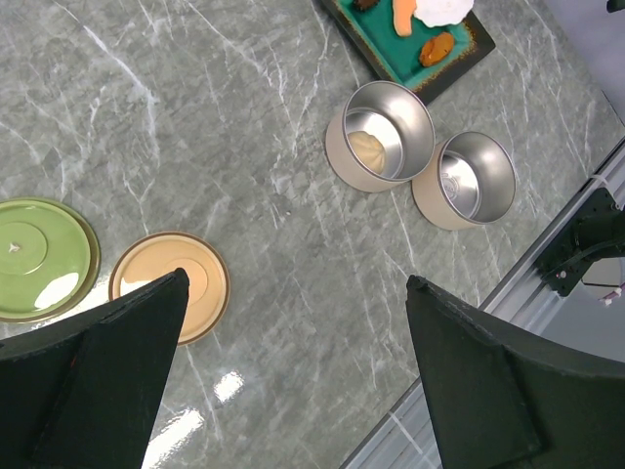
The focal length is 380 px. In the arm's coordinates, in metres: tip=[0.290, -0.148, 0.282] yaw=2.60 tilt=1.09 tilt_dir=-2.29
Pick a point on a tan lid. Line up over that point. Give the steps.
Tan lid: at (157, 254)
Where the gripper would land: (225, 296)
Gap right in the picture ≈ -0.067 m
Gap up in the picture ≈ 0.040 m
Picture right, in the arm's axes = (cos(yaw), sin(yaw)) = (cos(2.60), sin(2.60)) = (-0.857, 0.516)
Picture up, in the arm's axes = (-sin(yaw), cos(yaw)) = (-0.516, -0.857)
Move = gap right · picture right + gap up · picture up = -0.067 · (-0.857, 0.516) + 0.040 · (-0.516, -0.857) = (0.037, -0.069) m
Target = tip + move = (0.290, -0.148) + (0.037, -0.069) = (0.327, -0.217) m
Distance to move = √(0.037² + (-0.069)²) = 0.078 m
Lined up before the move (within 0.02 m)? 0.078 ≥ 0.02, so no
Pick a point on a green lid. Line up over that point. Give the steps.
Green lid: at (44, 243)
Where the gripper would land: (225, 296)
Gap right in the picture ≈ -0.164 m
Gap up in the picture ≈ 0.044 m
Picture right, in the arm's axes = (cos(yaw), sin(yaw)) = (cos(2.60), sin(2.60)) = (-0.857, 0.516)
Picture up, in the arm's axes = (-sin(yaw), cos(yaw)) = (-0.516, -0.857)
Move = gap right · picture right + gap up · picture up = -0.164 · (-0.857, 0.516) + 0.044 · (-0.516, -0.857) = (0.118, -0.122) m
Target = tip + move = (0.290, -0.148) + (0.118, -0.122) = (0.408, -0.270) m
Distance to move = √(0.118² + (-0.122)²) = 0.170 m
Lined up before the move (within 0.02 m)? 0.170 ≥ 0.02, so no
